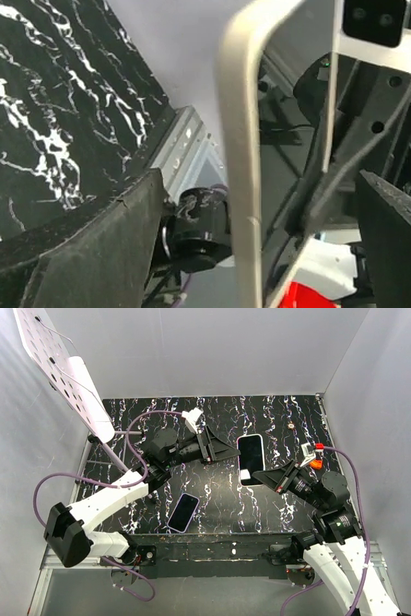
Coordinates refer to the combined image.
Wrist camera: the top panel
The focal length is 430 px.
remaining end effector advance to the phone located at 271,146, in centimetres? Approx. 1.0cm
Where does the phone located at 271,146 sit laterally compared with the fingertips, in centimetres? Right 0.5cm
